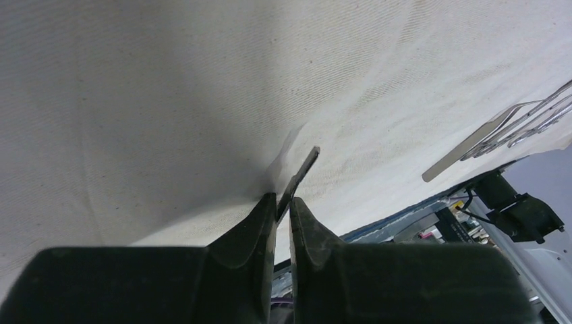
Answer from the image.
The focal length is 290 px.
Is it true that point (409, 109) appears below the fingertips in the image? No
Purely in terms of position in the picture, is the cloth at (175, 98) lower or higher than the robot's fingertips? Higher
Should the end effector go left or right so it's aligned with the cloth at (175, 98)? Left
